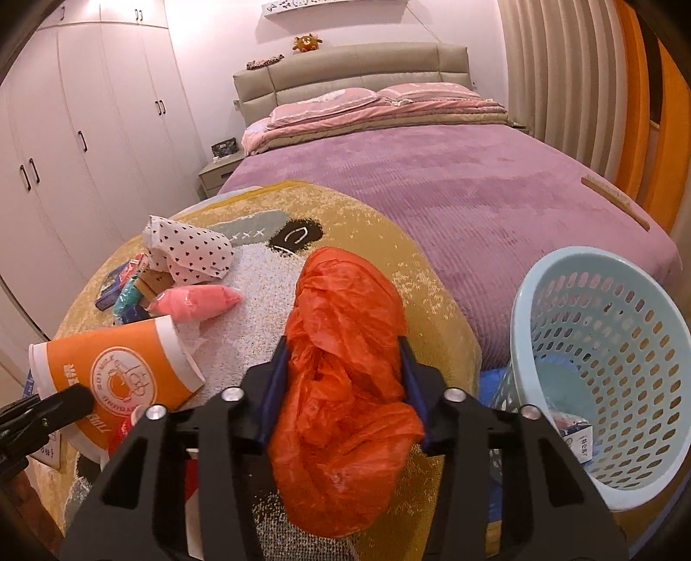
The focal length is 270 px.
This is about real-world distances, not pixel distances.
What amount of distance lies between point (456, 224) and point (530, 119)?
6.769 ft

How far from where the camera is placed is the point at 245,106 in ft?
5.453

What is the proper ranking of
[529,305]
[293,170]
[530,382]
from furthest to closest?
[293,170]
[529,305]
[530,382]

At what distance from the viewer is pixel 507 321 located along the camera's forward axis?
355 millimetres

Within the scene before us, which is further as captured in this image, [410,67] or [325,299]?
[410,67]

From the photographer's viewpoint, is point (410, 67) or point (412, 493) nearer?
point (412, 493)

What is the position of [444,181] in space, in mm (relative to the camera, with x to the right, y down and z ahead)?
(296, -299, 720)

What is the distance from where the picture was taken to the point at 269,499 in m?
0.098

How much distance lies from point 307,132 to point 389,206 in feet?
3.272

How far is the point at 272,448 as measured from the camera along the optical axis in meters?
0.068

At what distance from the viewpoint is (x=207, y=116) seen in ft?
5.921

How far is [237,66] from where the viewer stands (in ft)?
5.036

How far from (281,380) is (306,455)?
2.8 centimetres

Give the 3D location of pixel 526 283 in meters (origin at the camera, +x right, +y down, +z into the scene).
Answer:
(0.155, 0.002, 0.190)

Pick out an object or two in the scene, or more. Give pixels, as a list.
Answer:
- pale-blue basket [605,345]

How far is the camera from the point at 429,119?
1.306 m

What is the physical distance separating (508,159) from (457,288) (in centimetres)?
78.5

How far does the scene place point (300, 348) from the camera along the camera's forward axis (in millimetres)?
100
